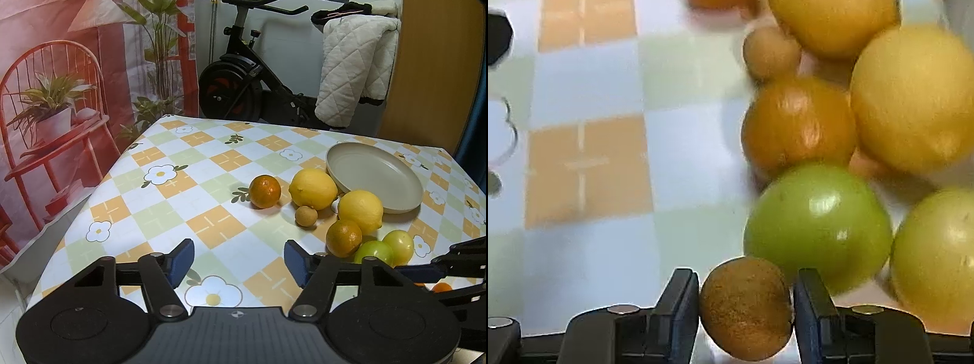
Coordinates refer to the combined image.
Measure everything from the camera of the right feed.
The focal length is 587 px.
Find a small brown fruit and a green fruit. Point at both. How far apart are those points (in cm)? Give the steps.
Small brown fruit: at (748, 308), depth ≈ 13.2 cm
Green fruit: at (818, 227), depth ≈ 17.9 cm
Offset in the image plane ≈ 2.5 cm
Depth offset = 17.9 − 13.2 = 4.7 cm
Distance = √(offset in the image plane² + depth offset²) = √(2.5² + 4.7²) = 5.3 cm
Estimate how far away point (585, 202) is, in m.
0.236
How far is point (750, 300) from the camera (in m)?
0.133
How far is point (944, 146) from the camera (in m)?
0.204
